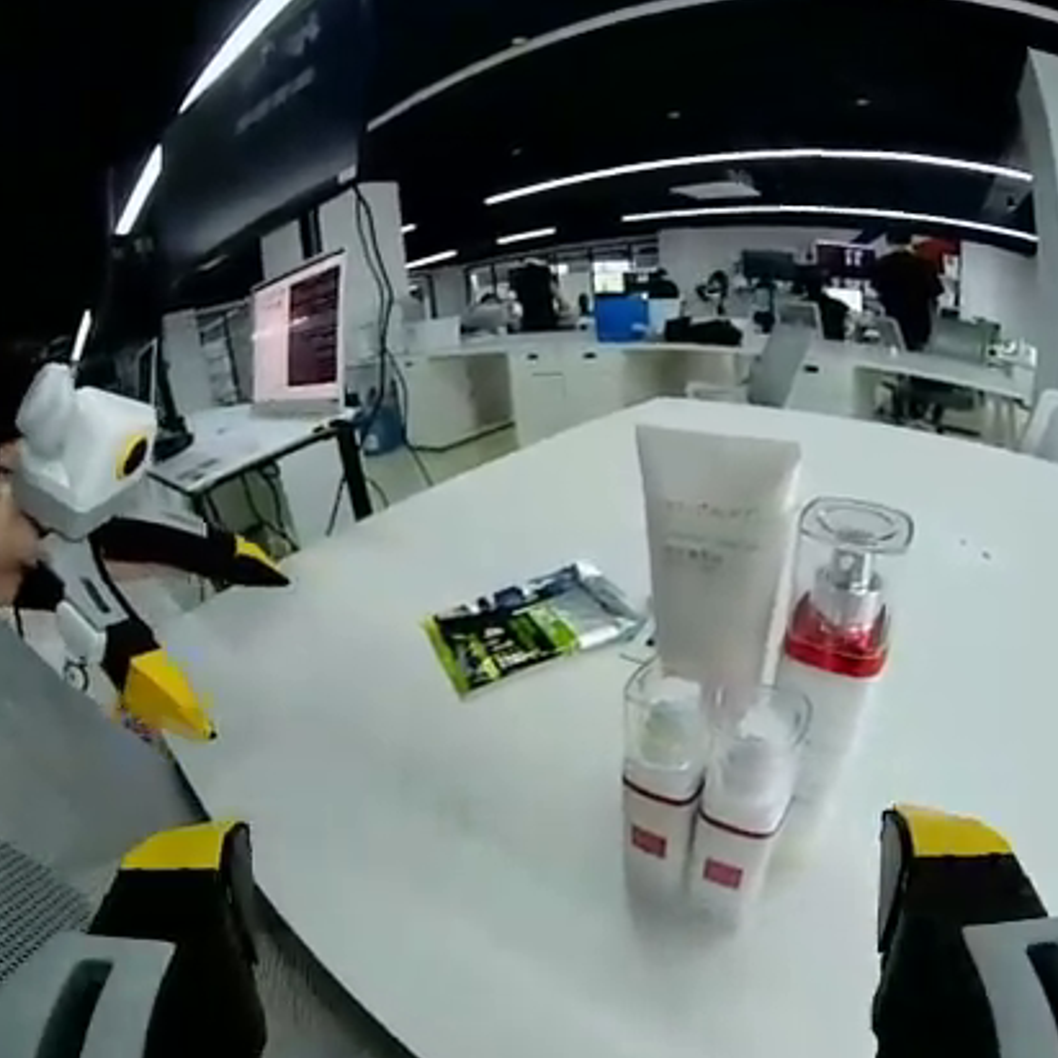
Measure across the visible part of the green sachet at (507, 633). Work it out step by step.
Real size ≈ 15.9 cm
Edges: (438, 658), (622, 594)
Apparent size = sqrt((622 - 438)^2 + (658 - 594)^2) = 195 px
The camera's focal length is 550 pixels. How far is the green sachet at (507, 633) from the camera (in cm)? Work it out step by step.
Depth = focal length * real size / apparent size = 550 * 15.9 / 195 = 44.8 cm
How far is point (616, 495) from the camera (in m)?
0.665
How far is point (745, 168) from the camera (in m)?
4.040
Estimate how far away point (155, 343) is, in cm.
101.9
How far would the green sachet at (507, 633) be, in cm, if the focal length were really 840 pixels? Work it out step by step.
Depth = focal length * real size / apparent size = 840 * 15.9 / 195 = 68.5 cm
